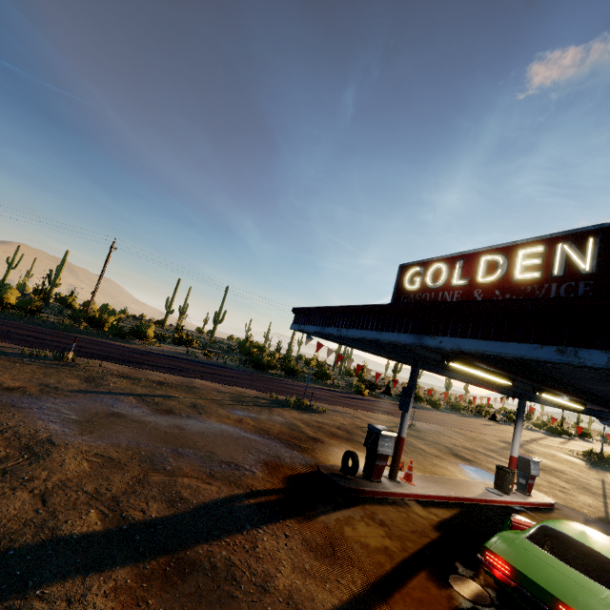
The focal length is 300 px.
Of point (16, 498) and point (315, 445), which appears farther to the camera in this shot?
point (315, 445)

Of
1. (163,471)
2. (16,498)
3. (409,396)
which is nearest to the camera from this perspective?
(16,498)

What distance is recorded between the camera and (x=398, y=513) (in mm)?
7941

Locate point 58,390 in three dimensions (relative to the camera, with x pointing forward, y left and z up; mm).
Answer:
(10016, 8091, -2801)

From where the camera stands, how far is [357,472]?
9.59 m

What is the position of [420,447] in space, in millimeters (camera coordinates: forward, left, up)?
(16062, -6099, -7504)

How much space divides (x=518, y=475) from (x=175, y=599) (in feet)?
46.7

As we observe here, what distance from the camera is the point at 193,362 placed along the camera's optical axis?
78.4ft

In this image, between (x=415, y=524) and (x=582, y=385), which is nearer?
(x=582, y=385)

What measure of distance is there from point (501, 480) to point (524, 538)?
24.5ft

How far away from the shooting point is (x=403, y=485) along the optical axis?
9.52 metres

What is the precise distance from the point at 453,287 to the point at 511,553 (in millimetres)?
5391

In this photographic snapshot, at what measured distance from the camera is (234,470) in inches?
307

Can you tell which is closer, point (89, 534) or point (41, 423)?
point (89, 534)

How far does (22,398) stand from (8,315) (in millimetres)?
19752

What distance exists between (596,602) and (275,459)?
7.07 m

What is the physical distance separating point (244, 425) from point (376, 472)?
513 cm

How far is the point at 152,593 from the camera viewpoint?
379 centimetres

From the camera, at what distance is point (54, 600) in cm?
335

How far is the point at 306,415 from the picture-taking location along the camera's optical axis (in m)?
16.1

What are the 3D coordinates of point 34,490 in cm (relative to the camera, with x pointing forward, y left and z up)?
(506, 448, -307)

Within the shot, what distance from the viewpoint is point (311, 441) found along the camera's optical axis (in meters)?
11.9

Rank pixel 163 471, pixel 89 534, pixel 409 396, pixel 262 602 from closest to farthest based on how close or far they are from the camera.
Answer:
pixel 262 602 < pixel 89 534 < pixel 163 471 < pixel 409 396
